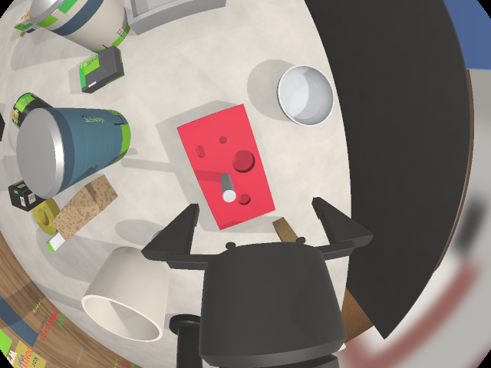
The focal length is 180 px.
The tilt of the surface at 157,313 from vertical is 0°.
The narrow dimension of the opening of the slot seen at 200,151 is 0.8 centimeters.
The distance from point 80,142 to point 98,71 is 11.4 centimeters.
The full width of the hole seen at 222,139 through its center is 0.8 centimeters.
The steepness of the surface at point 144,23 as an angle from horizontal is 90°.
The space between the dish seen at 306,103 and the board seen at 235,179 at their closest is 3.9 centimeters.
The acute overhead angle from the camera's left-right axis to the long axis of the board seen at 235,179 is 72°.
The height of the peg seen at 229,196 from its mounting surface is 5.2 centimeters.
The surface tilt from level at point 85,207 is 0°.
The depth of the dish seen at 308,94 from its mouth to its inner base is 1.6 centimeters.
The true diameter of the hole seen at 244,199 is 1.5 centimeters.
